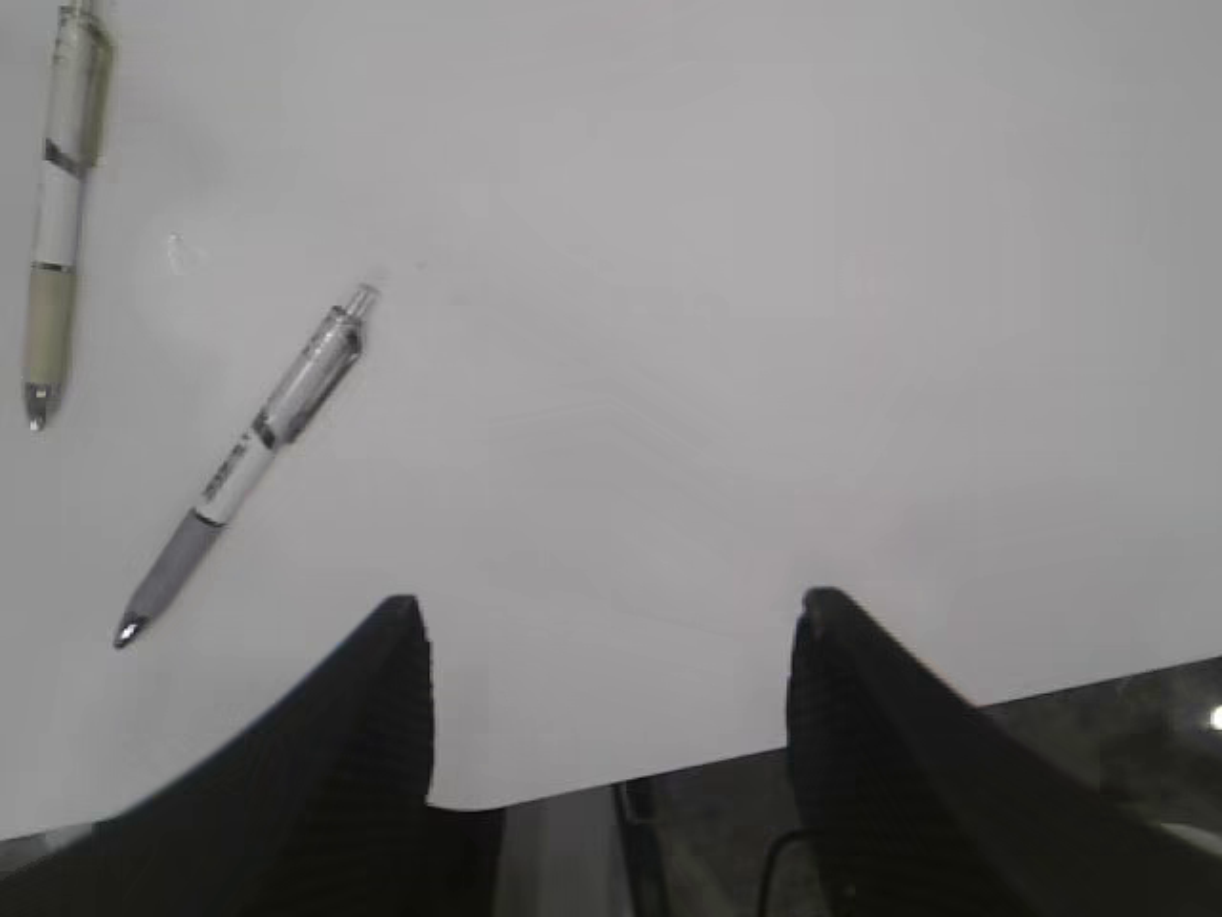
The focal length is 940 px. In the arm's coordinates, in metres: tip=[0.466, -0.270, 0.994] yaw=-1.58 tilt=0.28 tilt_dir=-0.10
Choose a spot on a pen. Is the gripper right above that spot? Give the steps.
Pen: at (337, 344)
Spot straight below the gripper: (578, 406)
Error right in the picture ≈ -0.081 m
Error up in the picture ≈ 0.022 m
Picture right, in the arm's axes = (cos(yaw), sin(yaw)) = (cos(-1.58), sin(-1.58)) = (-0.009, -1.000)
Picture up, in the arm's axes = (-sin(yaw), cos(yaw)) = (1.000, -0.009)
Move = error right × picture right + error up × picture up = -0.081 × (-0.009, -1.000) + 0.022 × (1.000, -0.009) = (0.023, 0.081) m
Goal = tip + move = (0.466, -0.270) + (0.023, 0.081) = (0.489, -0.189) m
Length of the move = √(0.023² + 0.081²) = 0.084 m
Lined up (within 0.02 m)? 0.084 ≥ 0.02, so no
